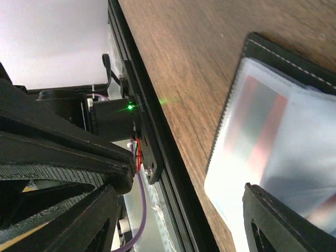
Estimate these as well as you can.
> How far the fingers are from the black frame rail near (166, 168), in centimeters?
About 16.3 cm.
